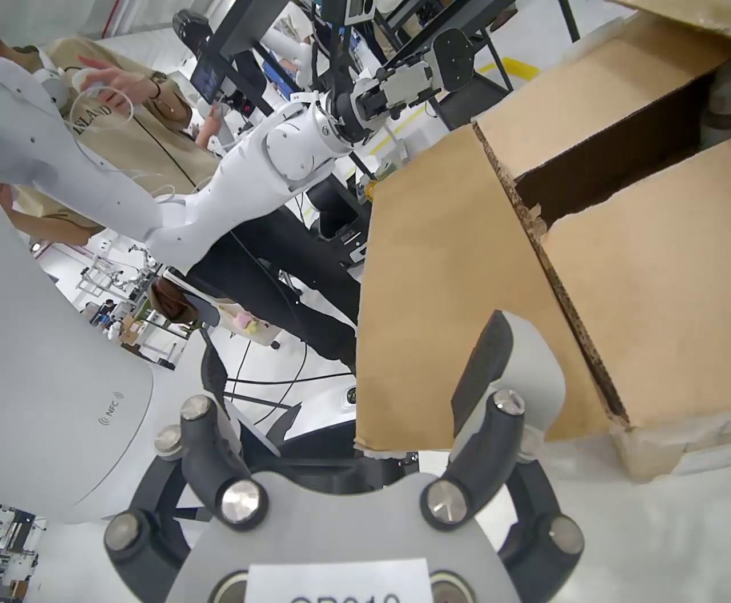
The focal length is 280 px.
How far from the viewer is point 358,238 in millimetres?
1508

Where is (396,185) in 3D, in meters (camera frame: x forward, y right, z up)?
(0.309, 0.044, 0.136)

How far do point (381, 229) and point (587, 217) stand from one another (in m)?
0.17

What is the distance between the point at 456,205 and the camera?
0.22 m

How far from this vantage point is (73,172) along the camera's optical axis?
1.267ft

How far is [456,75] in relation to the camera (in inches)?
11.94

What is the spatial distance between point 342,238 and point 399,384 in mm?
1416

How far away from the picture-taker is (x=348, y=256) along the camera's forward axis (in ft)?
5.30

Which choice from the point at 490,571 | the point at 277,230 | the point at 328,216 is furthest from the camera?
the point at 328,216

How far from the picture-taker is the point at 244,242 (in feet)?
2.42

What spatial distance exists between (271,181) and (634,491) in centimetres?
54.7

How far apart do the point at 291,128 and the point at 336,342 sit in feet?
2.63

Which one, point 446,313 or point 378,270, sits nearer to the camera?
point 446,313

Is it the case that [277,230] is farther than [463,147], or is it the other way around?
[277,230]

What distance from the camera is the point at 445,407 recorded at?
0.469 feet

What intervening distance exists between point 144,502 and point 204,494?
2.4cm

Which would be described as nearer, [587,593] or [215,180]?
[587,593]

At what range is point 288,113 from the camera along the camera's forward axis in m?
0.39

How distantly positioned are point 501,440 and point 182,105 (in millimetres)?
869

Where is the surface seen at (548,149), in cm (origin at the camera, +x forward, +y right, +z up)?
(19.6, 14.6, 11.9)

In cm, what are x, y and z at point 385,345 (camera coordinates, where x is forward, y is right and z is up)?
(18.9, 1.9, -2.9)

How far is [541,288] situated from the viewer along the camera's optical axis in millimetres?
140

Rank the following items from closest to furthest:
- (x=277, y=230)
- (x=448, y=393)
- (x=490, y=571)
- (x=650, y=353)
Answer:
(x=490, y=571), (x=650, y=353), (x=448, y=393), (x=277, y=230)
